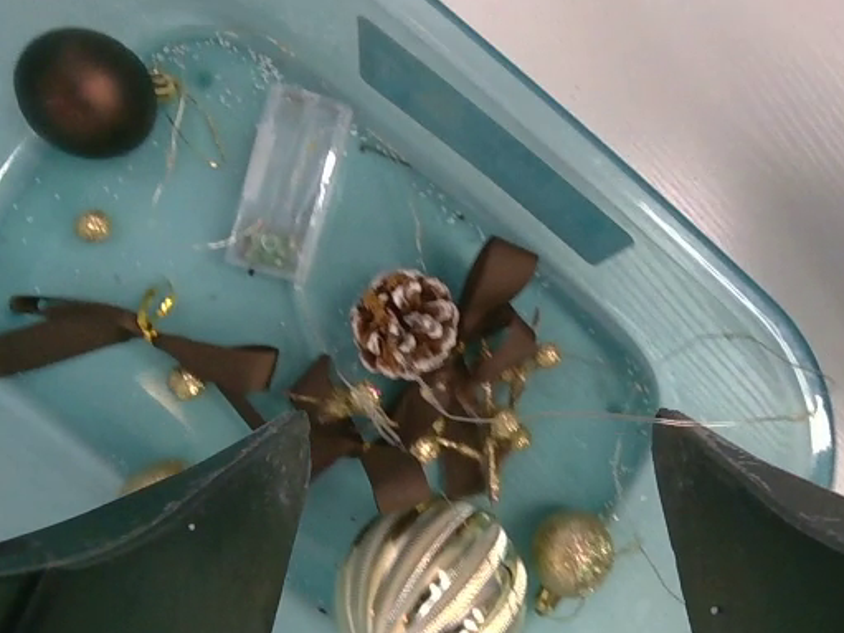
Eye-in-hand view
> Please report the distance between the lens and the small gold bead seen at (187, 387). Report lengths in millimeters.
275 mm.
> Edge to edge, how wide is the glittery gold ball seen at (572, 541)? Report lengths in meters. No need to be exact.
0.03 m.
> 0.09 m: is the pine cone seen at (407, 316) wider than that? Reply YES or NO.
NO.
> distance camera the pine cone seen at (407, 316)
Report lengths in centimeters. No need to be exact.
26 cm.
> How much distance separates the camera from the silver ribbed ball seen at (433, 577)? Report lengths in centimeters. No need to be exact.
24 cm.
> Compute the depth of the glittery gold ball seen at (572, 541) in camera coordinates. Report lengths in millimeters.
282 mm.
